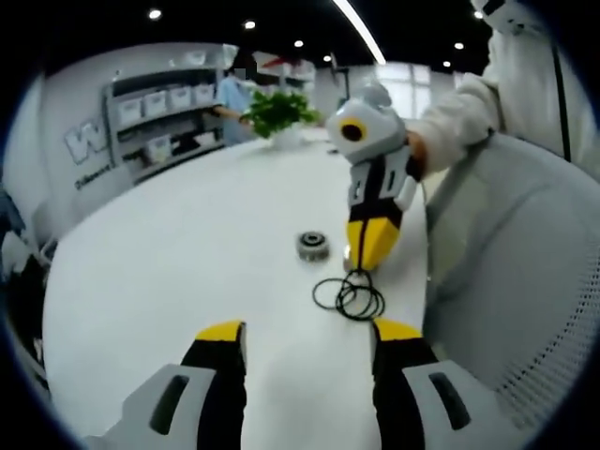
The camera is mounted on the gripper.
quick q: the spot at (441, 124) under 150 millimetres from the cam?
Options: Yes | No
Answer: No
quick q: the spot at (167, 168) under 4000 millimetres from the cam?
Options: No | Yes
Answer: Yes
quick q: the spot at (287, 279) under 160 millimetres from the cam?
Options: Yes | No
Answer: No
